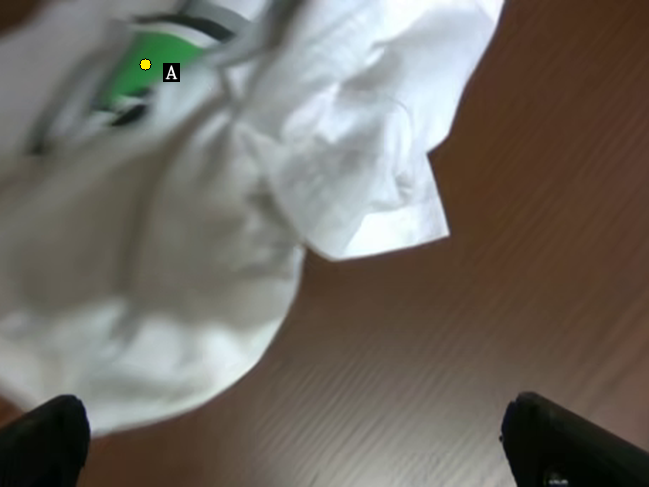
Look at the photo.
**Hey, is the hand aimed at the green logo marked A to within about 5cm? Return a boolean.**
False

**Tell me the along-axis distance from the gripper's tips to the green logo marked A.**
13.2cm

